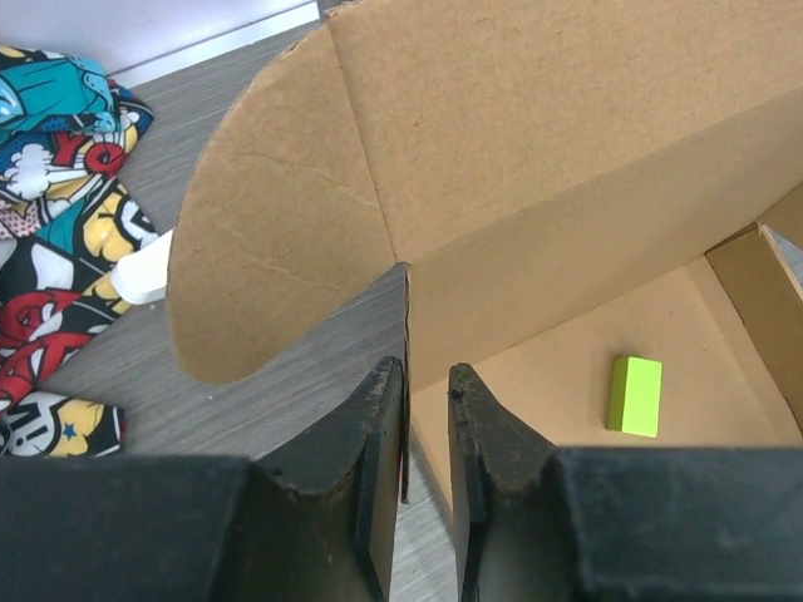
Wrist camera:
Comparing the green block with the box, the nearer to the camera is the box.
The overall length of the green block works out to 2.0 inches.
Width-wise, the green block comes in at 1.2 inches.
